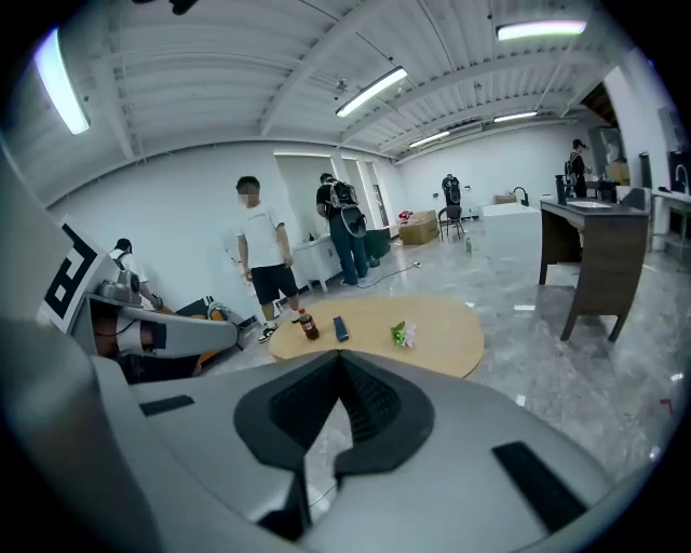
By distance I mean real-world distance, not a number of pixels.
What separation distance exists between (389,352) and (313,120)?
3.646 m

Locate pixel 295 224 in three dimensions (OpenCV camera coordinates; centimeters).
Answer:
(-83.7, -83.5, 274.9)

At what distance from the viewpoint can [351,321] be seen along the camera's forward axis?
0.797 meters

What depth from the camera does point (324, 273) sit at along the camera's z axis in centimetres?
252.8

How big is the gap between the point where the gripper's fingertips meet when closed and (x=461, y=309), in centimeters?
71.7

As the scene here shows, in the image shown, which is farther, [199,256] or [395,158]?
[395,158]

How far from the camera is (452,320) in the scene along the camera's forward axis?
566 millimetres

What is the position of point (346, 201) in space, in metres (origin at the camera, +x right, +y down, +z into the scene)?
(0.037, -0.941, 2.091)

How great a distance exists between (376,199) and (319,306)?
14.739 ft

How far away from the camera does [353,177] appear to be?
4.038 m

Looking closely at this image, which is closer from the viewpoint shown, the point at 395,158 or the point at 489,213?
the point at 489,213

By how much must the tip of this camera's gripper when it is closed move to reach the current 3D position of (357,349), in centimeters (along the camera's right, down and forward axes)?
(6.4, 24.7, 49.3)

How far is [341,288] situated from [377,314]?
5.552ft

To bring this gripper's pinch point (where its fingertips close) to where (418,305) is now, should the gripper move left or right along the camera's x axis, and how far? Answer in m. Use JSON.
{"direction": "right", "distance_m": 0.370}

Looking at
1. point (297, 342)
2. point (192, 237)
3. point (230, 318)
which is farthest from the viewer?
point (230, 318)

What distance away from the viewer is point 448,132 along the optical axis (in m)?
3.071

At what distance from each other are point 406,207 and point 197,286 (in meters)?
6.102

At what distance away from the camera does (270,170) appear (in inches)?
94.56

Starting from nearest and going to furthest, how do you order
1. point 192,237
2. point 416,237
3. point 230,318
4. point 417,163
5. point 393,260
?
point 192,237
point 230,318
point 393,260
point 416,237
point 417,163

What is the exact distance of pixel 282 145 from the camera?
2533mm

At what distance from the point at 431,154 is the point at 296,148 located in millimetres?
4302

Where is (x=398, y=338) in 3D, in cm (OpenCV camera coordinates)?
(20.0, 24.0, 54.9)

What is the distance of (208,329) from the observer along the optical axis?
11.4 cm

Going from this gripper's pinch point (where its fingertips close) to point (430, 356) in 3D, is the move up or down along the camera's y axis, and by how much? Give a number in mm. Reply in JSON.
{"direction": "down", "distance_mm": 221}

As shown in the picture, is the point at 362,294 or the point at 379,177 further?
the point at 379,177

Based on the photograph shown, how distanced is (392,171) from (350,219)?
4428mm

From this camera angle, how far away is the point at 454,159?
3902 millimetres
